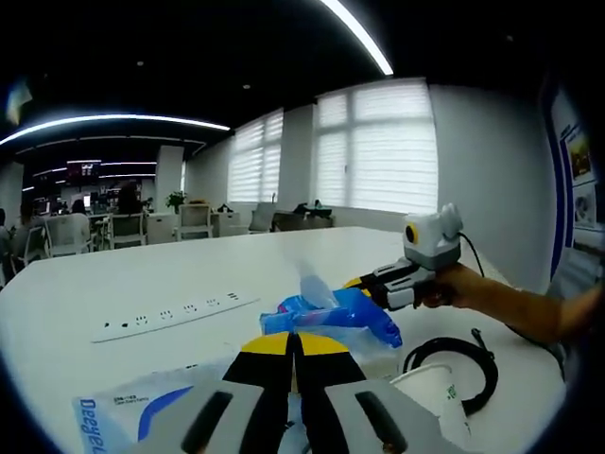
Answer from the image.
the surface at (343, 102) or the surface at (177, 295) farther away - The surface at (343, 102).
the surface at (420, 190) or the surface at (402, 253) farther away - The surface at (420, 190).
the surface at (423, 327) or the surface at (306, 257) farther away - The surface at (306, 257).
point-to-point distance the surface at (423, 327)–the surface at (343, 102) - 294.1 cm.
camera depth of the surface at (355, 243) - 94.4 cm.
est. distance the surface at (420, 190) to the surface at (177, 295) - 225.2 cm.
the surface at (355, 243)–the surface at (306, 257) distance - 39.5 cm.
